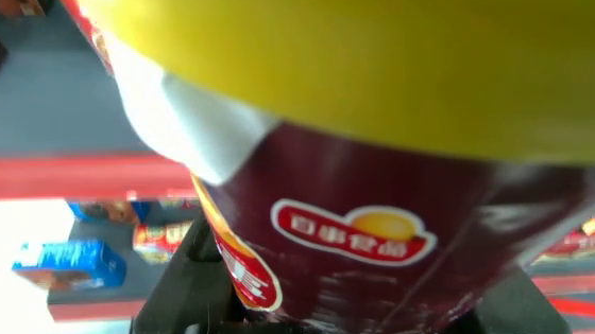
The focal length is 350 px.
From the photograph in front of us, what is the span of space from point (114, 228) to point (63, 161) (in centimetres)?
42.4

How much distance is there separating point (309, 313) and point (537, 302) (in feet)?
0.16

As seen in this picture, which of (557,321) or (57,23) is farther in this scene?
(57,23)

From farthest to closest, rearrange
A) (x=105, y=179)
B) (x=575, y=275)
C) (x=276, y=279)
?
(x=575, y=275)
(x=105, y=179)
(x=276, y=279)

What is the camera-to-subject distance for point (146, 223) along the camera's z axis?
0.62 meters

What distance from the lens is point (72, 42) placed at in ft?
1.16

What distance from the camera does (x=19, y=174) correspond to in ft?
0.90

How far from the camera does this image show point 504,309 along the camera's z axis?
7.0 centimetres

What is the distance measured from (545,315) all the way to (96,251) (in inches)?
24.89

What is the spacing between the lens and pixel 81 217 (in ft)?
2.21

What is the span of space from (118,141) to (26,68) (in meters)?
0.14

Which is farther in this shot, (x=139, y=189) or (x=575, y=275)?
(x=575, y=275)

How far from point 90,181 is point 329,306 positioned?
277 mm

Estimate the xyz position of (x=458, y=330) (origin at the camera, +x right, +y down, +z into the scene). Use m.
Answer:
(0.035, 0.035, 0.073)

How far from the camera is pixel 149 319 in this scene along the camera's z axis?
0.07 m

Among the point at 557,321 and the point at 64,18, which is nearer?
the point at 557,321

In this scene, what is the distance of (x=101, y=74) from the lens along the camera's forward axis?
0.33 metres

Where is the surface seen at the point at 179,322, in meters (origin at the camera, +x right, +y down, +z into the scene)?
(-0.024, 0.031, 0.069)

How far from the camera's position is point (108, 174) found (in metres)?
0.28

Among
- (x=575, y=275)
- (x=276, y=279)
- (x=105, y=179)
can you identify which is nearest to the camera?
(x=276, y=279)

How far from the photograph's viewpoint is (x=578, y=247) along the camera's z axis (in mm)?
595

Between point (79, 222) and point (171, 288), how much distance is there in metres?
0.71

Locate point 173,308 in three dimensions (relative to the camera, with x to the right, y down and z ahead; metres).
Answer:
(-0.026, 0.030, 0.072)
